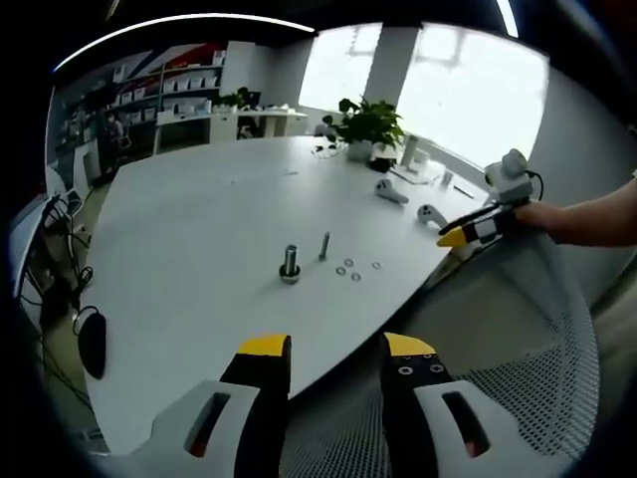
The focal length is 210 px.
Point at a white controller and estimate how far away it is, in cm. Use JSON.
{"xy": [383, 189], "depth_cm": 71.3}
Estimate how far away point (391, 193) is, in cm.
70.2
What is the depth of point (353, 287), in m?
0.373
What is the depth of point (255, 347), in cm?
8.9
